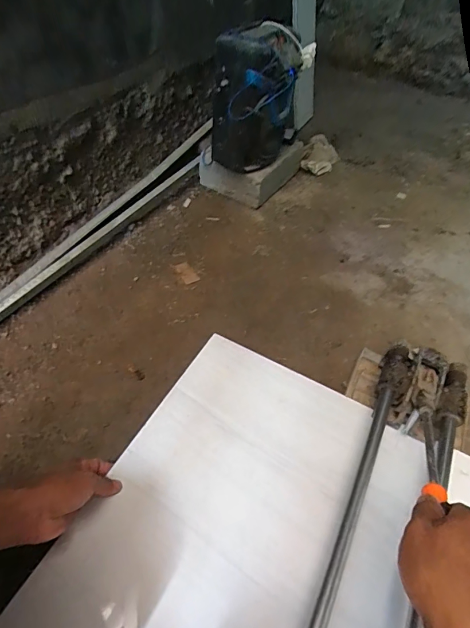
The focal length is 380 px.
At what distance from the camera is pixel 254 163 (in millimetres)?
1034

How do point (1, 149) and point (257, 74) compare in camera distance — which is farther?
point (257, 74)

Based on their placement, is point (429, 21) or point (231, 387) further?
point (429, 21)

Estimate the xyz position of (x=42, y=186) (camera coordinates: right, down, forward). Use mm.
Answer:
(-401, -265, 794)

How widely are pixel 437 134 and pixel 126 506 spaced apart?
5.658 ft

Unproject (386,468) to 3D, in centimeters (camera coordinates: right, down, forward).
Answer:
(23.6, 24.0, 59.4)

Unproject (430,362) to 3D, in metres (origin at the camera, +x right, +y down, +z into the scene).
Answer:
(0.326, 0.081, 0.635)

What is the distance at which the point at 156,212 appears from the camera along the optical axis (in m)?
1.027

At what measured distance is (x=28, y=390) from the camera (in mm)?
673

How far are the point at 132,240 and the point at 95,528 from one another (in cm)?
66.4

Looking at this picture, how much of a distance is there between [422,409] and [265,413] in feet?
0.763

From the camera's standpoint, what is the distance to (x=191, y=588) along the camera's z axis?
1.529ft

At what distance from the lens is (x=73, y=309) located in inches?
31.44

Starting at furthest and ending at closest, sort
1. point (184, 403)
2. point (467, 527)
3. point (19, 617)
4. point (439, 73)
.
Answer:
point (439, 73) > point (184, 403) > point (19, 617) > point (467, 527)

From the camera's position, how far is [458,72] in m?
1.832

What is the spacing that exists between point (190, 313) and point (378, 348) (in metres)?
0.406

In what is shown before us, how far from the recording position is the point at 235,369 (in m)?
0.673

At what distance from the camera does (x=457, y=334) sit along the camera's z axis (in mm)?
849

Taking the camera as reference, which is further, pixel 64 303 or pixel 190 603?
pixel 64 303

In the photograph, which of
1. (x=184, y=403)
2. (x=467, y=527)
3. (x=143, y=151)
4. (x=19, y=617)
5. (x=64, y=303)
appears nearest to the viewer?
(x=467, y=527)

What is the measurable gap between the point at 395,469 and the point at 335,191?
883mm

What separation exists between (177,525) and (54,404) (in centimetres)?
30.2

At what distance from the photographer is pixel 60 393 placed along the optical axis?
673mm
